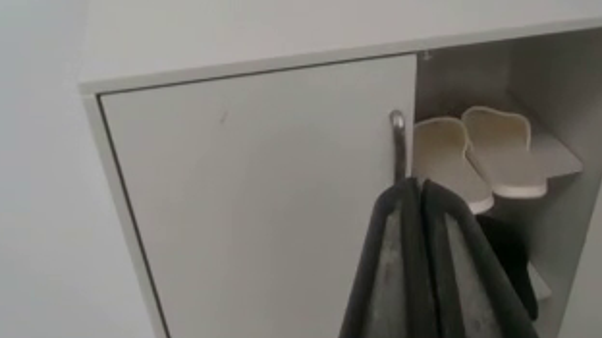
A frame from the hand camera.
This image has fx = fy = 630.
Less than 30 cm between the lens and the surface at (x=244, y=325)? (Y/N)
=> N.
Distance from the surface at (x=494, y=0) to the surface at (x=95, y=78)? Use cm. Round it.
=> Around 32 cm, point to point.
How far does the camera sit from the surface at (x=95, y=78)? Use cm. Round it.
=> The camera is 42 cm from the surface at (x=95, y=78).
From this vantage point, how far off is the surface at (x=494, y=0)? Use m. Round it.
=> Roughly 0.52 m.
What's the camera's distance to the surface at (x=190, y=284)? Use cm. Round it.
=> About 53 cm.
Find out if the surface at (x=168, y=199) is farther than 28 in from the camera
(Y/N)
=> N.
